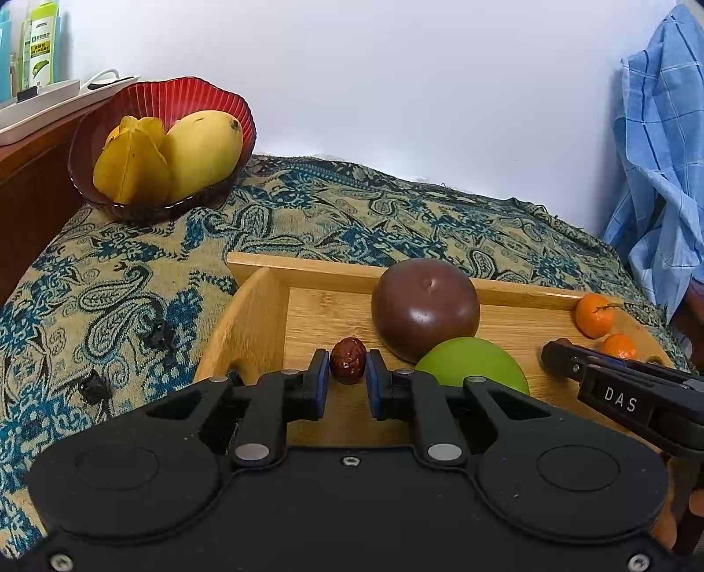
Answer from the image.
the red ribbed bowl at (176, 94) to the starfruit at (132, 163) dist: 0.190 m.
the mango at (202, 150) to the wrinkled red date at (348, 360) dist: 0.226 m.
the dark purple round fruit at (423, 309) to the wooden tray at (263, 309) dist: 0.087 m.
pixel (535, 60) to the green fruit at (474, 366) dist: 0.567 m.
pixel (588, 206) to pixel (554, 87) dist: 0.295 m.
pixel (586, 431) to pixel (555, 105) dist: 0.625 m.
